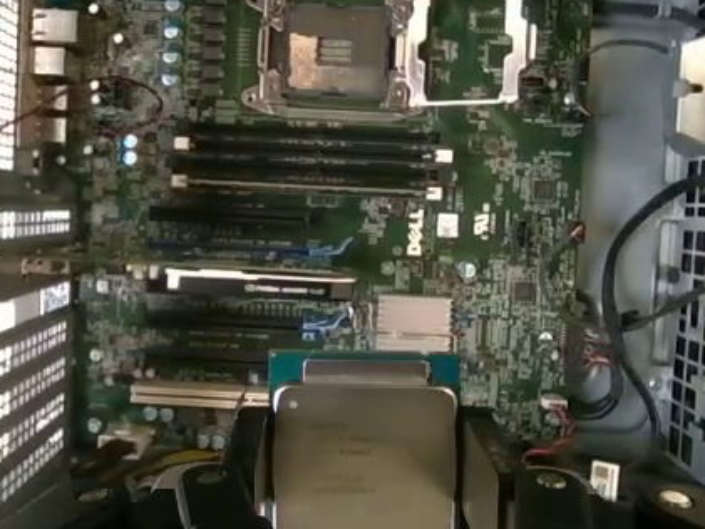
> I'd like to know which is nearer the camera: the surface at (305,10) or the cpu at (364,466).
It's the cpu at (364,466).
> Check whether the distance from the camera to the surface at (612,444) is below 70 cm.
Yes.
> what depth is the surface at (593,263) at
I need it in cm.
40.1 cm from the camera.
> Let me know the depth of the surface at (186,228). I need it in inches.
Looks like 14.7 in.
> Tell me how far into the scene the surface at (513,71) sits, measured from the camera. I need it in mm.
343 mm from the camera.
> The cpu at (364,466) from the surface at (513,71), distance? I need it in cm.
roughly 24.9 cm
